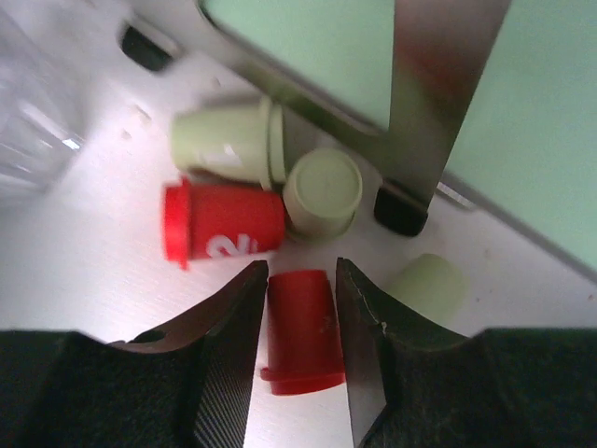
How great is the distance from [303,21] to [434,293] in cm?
12.3

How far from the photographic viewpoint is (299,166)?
127mm

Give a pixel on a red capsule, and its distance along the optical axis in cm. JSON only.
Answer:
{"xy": [299, 328], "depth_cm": 12.8}

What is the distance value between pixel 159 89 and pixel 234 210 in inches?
2.75

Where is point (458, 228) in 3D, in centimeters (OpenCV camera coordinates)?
(7.3, 0.1, 16.9)

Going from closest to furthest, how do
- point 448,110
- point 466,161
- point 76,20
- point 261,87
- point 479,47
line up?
1. point 479,47
2. point 448,110
3. point 466,161
4. point 261,87
5. point 76,20

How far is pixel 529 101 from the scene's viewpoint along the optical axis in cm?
9.5

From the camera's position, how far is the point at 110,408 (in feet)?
0.13

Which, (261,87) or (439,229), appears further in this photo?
(439,229)

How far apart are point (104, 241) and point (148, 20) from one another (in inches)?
3.45

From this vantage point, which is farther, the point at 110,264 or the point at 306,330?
the point at 110,264

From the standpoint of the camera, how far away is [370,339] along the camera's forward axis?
0.07 meters

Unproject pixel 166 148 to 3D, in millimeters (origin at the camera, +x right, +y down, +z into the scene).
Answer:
(-57, -33, 156)

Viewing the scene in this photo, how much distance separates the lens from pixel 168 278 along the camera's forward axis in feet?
0.50

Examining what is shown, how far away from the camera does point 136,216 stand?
0.15 m

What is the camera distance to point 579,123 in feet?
0.31

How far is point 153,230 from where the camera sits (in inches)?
6.01

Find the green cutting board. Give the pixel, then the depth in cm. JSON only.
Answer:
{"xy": [308, 47], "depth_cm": 10.6}

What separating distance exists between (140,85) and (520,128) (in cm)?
14.5
